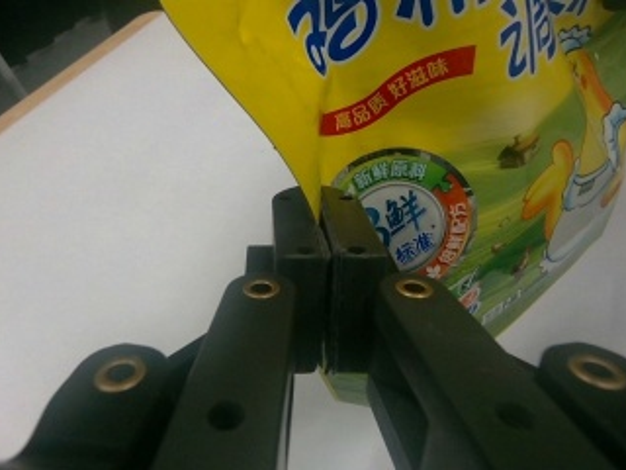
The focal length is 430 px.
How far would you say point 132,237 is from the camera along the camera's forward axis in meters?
0.269

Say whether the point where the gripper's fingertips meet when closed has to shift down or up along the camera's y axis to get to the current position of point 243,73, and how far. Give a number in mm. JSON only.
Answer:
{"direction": "up", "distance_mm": 28}

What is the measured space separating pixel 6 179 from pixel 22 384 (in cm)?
19.9

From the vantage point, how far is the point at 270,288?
0.077 m

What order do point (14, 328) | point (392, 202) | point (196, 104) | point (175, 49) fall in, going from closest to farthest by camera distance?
point (392, 202), point (14, 328), point (196, 104), point (175, 49)

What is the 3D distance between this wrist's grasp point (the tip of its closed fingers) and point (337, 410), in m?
0.115

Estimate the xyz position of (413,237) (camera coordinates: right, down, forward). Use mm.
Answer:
(27, 1, 117)

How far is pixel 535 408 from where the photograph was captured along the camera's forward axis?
5.1cm

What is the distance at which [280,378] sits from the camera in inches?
2.20

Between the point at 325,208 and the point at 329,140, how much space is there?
1.7 centimetres

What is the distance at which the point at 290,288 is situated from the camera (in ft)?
0.250

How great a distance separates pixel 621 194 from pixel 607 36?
0.519 ft

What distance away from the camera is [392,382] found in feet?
0.247

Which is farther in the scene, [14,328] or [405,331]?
[14,328]

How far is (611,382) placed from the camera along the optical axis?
2.32 inches

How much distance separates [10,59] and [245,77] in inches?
90.94

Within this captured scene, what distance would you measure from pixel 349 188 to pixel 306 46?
3.7cm

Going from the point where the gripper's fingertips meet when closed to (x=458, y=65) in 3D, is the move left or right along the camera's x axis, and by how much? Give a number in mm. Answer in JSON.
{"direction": "right", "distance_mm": 35}

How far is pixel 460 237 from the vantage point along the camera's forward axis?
4.53 inches

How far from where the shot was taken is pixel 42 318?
0.770 ft

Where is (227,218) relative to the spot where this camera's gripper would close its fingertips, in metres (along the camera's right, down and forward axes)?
(-0.052, -0.006, 0.163)

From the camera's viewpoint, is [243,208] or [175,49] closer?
[243,208]

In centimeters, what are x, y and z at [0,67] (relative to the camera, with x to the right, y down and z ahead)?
(-116.8, -62.8, 150.1)

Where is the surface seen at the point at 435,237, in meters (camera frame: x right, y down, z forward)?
(0.032, 0.001, 0.116)

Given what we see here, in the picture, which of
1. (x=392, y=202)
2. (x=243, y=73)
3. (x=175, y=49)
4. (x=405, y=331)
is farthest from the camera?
(x=175, y=49)

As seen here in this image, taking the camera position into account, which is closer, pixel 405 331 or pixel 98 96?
pixel 405 331

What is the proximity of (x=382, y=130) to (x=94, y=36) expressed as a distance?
2.535 metres
